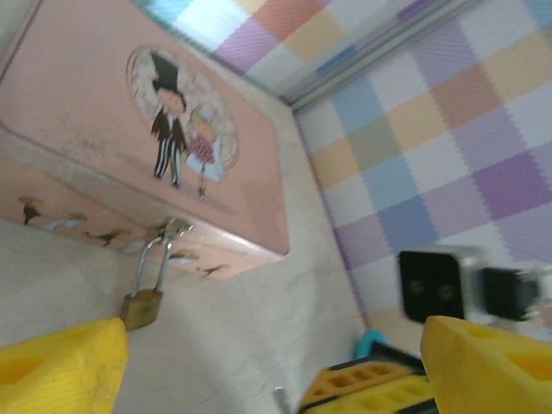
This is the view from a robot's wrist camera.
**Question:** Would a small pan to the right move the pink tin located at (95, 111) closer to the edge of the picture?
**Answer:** yes

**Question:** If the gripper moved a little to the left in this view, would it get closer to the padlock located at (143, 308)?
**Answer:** yes

